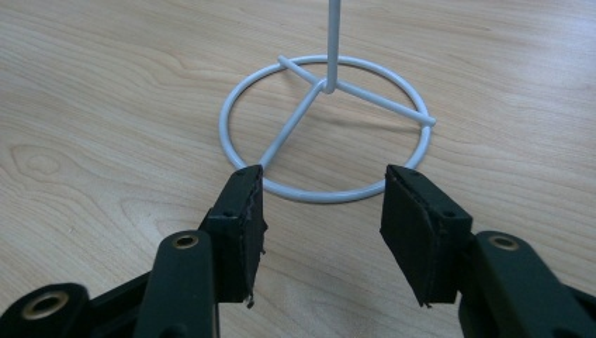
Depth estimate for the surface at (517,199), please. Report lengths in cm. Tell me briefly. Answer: The surface at (517,199) is at a depth of 15.8 centimeters.
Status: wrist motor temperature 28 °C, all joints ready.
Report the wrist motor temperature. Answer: The wrist motor temperature is 28 °C.
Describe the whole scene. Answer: A white wire stand with a round base, crossing spokes and an upright rod sits on a light wood-grain surface. Two black gripper fingers reach in from the bottom of the view, open and pointing toward it.
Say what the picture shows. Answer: It shows an open black gripper in front of a white wire stand with a circular base on a wood-grain surface.
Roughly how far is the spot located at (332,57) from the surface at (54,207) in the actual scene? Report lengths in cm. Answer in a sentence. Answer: The surface at (54,207) lies at a distance from the spot located at (332,57) of about 17.0 centimeters.
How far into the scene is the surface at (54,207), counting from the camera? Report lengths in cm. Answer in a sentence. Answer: The surface at (54,207) lies at roughly 16.6 centimeters from the camera.
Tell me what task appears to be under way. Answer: The gripper seems to be approaching a white wire stand, perhaps to grasp it.
